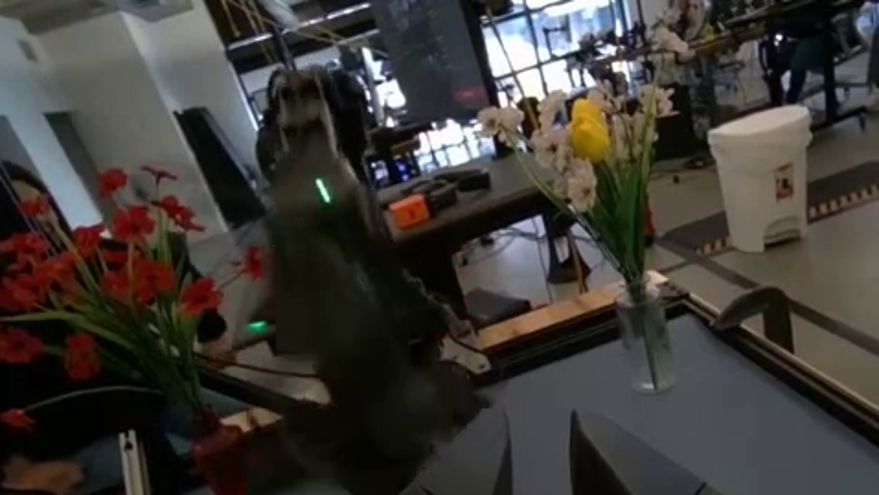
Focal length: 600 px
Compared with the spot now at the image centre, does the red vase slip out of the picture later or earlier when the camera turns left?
Later
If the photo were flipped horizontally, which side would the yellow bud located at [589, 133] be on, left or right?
Left
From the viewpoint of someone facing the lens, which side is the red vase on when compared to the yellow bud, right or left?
Right
